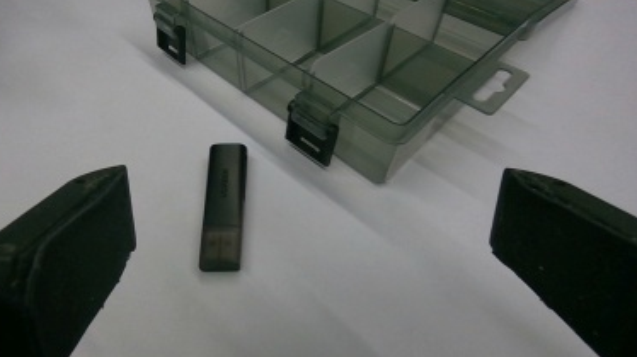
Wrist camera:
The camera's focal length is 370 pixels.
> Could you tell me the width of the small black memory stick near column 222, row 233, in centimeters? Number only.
1.6
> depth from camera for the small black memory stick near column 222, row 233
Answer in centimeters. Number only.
14.7
